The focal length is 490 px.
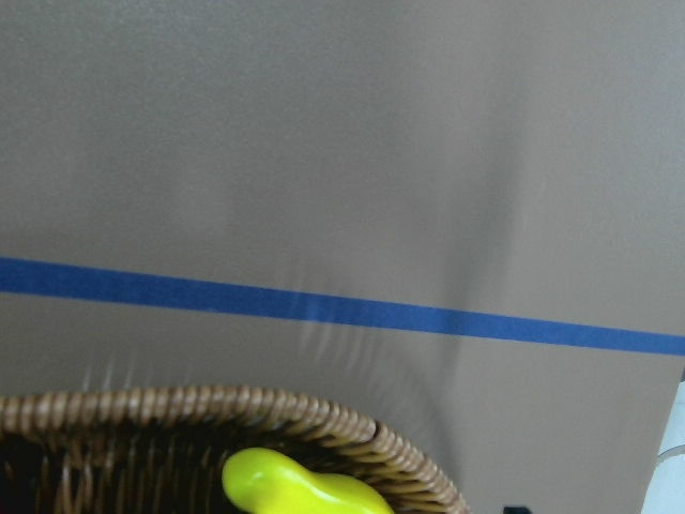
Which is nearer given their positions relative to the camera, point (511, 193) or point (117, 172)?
point (117, 172)

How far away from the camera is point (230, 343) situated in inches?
6.55

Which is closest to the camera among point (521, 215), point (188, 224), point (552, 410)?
point (188, 224)

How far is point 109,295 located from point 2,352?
0.108ft

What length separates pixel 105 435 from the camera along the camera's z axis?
139 mm

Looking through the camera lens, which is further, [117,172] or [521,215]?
[521,215]

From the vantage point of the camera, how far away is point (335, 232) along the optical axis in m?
0.17

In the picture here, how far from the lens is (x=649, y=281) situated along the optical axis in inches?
9.08

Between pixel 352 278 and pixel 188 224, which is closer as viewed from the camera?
pixel 188 224

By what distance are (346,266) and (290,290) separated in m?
0.02

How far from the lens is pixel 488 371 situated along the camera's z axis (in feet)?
0.68

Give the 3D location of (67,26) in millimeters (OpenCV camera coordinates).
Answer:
(-75, -62, 134)

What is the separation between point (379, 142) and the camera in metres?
0.17

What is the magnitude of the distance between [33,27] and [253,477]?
0.14 meters

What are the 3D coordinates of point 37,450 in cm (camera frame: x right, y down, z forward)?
(-8.2, 5.3, 13.2)

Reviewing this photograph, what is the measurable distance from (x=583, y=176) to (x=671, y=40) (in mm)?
71

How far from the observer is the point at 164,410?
120 millimetres

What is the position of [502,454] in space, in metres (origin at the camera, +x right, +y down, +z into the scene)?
(0.071, 0.088, 0.218)

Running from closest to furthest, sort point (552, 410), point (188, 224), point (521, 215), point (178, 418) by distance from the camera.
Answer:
point (178, 418) → point (188, 224) → point (521, 215) → point (552, 410)

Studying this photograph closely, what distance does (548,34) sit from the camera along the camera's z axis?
187mm

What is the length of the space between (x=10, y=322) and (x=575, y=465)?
24.1 centimetres

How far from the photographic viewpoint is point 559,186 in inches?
7.97
